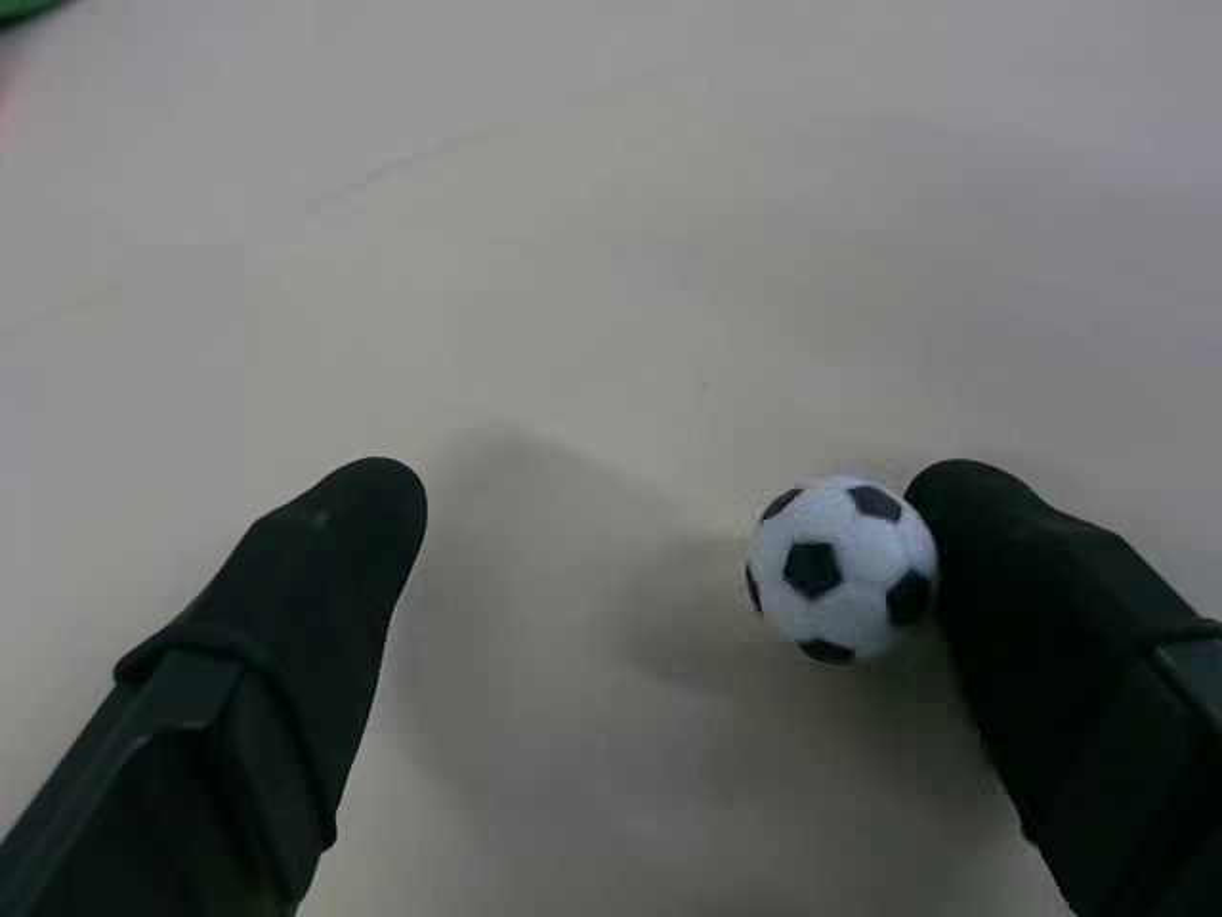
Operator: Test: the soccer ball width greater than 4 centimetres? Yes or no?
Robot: no
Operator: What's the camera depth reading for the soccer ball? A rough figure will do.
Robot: 8 centimetres
